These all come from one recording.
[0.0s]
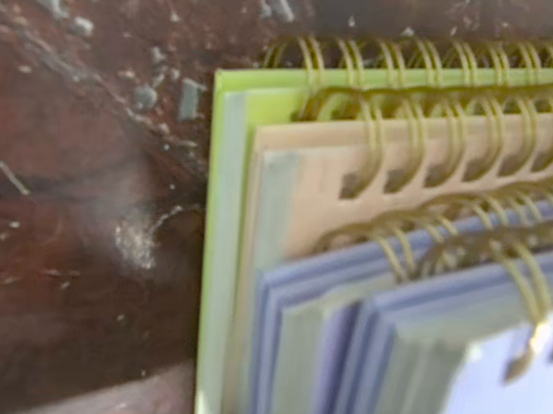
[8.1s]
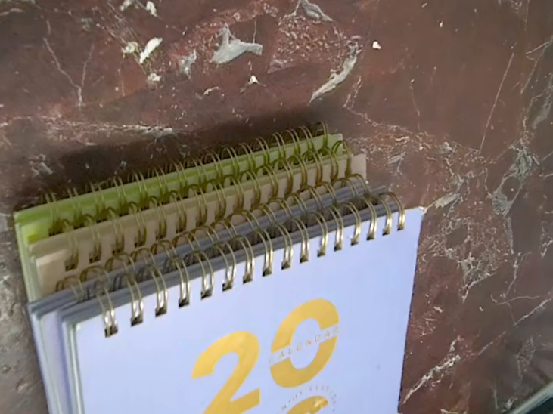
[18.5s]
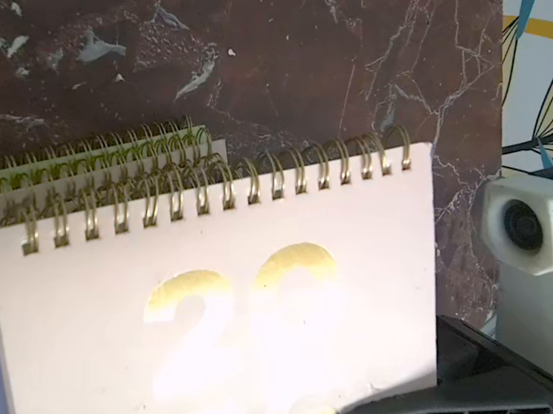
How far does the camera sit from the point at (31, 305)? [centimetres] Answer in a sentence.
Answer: Measured from the camera, the point at (31, 305) is 12.8 centimetres away.
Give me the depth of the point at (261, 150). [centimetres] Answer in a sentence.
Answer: The distance between the camera and the point at (261, 150) comes out to 31.8 centimetres.
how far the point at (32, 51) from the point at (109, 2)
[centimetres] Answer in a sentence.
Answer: Measured point to point, the point at (32, 51) and the point at (109, 2) are 4.5 centimetres apart.
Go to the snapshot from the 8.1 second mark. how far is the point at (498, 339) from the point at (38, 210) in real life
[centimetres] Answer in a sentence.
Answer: The actual distance between the point at (38, 210) and the point at (498, 339) is close to 36.2 centimetres.
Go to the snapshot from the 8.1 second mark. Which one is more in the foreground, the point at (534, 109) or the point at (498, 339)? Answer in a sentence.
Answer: Of the two, the point at (534, 109) and the point at (498, 339), the one nearest the camera is the point at (534, 109).
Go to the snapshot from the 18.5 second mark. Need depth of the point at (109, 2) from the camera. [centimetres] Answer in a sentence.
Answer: The range from the camera to the point at (109, 2) is 22.8 centimetres.
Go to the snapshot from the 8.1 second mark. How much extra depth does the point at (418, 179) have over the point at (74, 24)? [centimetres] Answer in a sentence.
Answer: The point at (418, 179) is more remote from the camera than the point at (74, 24) by 14.2 centimetres.
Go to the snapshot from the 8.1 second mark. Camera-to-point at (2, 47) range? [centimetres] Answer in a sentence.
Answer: From the lens, the point at (2, 47) is about 15.7 centimetres away.
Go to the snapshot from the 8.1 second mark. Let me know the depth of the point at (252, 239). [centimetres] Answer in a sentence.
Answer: Relative to the camera, the point at (252, 239) sits at a depth of 19.2 centimetres.
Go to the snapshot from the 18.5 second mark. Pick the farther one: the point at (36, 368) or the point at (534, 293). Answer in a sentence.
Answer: Seen from the camera, of the point at (36, 368) and the point at (534, 293) the further one is the point at (534, 293).
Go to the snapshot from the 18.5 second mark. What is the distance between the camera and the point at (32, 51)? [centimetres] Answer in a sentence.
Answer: The photo places the point at (32, 51) at a depth of 20.5 centimetres.
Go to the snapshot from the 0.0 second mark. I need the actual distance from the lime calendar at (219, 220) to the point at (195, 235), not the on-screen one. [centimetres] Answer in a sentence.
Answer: The lime calendar at (219, 220) and the point at (195, 235) sit about 1.0 centimetres from each other.
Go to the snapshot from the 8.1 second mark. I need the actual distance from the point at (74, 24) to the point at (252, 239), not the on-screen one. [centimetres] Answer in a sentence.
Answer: The point at (74, 24) and the point at (252, 239) sit about 9.8 centimetres from each other.
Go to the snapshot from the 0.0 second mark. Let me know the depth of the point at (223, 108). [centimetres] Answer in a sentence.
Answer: The range from the camera to the point at (223, 108) is 8.7 centimetres.
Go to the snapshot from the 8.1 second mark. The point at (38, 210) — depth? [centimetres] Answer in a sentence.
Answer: Judging by eye, the point at (38, 210) is 17.4 centimetres from the camera.
